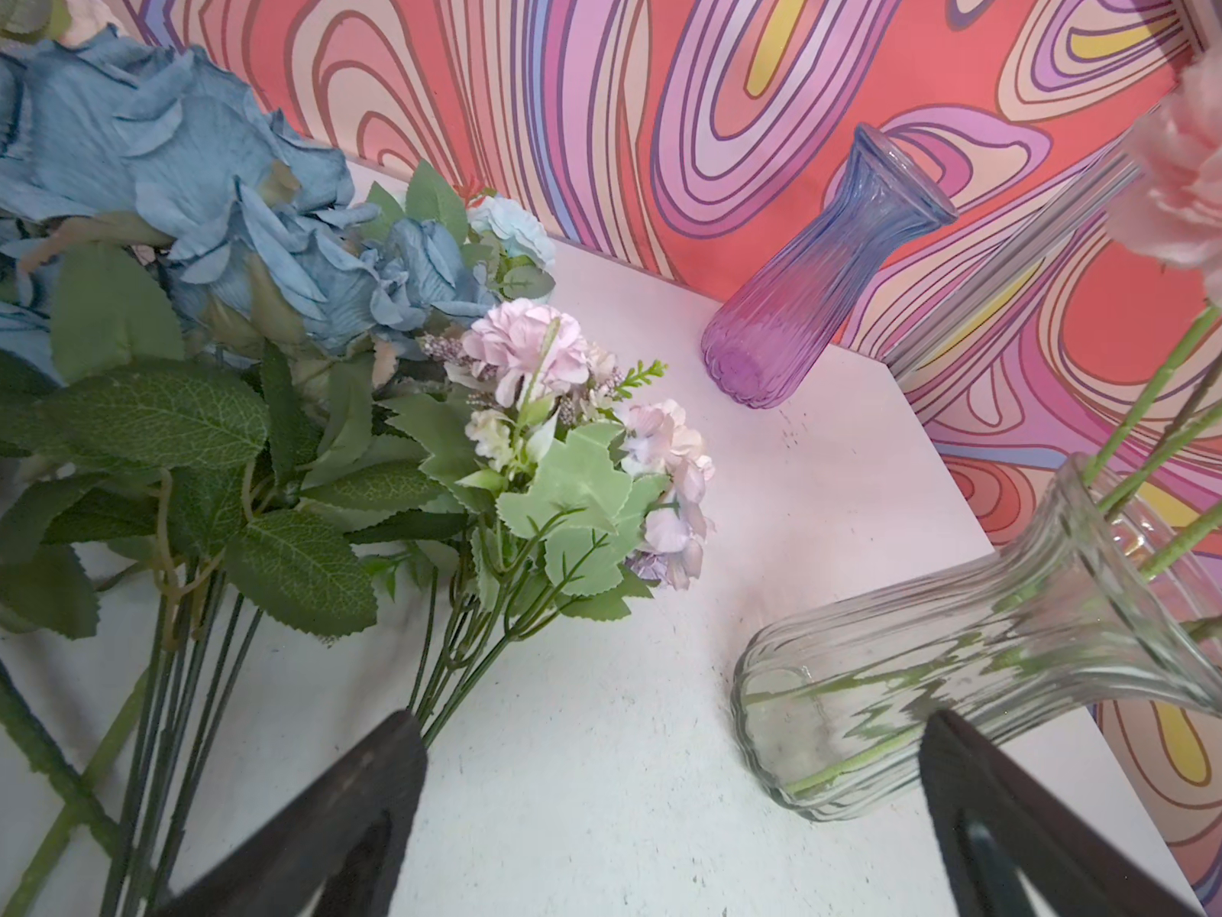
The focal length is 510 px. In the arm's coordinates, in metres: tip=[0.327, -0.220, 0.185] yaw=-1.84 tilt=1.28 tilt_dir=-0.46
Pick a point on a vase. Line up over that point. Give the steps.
Vase: at (1036, 632)
Spot straight below the gripper: (427, 870)
Offset right in the image ≈ 0.163 m
Offset up in the image ≈ 0.059 m
Image right, in the arm's axes = (cos(yaw), sin(yaw)) = (cos(-1.84), sin(-1.84)) = (-0.266, -0.964)
Image up, in the arm's axes = (-sin(yaw), cos(yaw)) = (0.964, -0.266)
Move = offset right × image right + offset up × image up = 0.163 × (-0.266, -0.964) + 0.059 × (0.964, -0.266) = (0.014, -0.173) m
Goal = tip + move = (0.327, -0.220) + (0.014, -0.173) = (0.341, -0.393) m
Length of the move = √(0.014² + (-0.173)²) = 0.174 m
Lined up already (within 0.02 m)? 0.174 ≥ 0.02, so no
